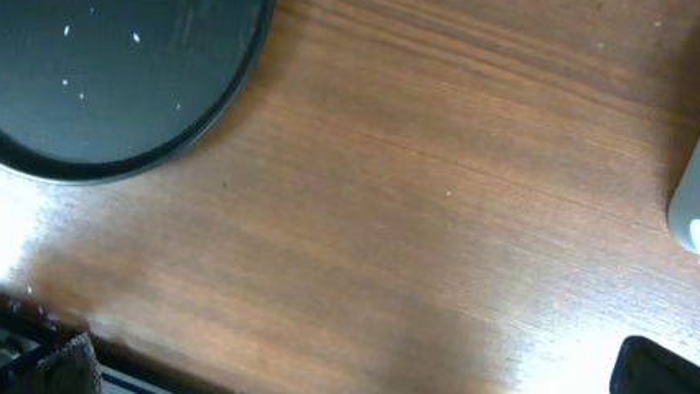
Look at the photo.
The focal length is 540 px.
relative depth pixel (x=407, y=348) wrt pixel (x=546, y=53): 2.3 inches.
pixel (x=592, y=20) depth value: 14.5 inches.
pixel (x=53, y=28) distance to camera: 17.4 inches.
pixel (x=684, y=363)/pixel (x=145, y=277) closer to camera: Pixel (x=684, y=363).
